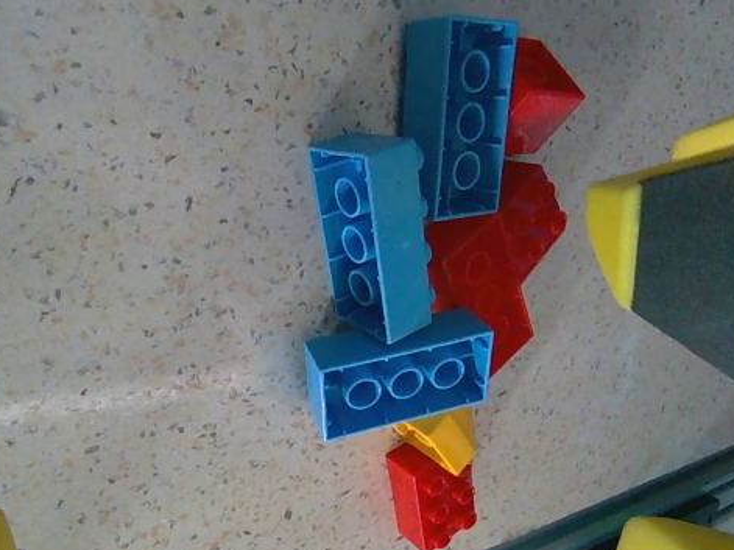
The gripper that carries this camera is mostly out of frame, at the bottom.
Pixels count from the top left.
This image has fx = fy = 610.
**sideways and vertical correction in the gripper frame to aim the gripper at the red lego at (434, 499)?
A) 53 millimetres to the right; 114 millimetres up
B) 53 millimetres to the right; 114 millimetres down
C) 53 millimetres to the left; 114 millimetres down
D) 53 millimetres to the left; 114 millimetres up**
B

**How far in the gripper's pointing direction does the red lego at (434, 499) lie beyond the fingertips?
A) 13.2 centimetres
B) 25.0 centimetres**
A

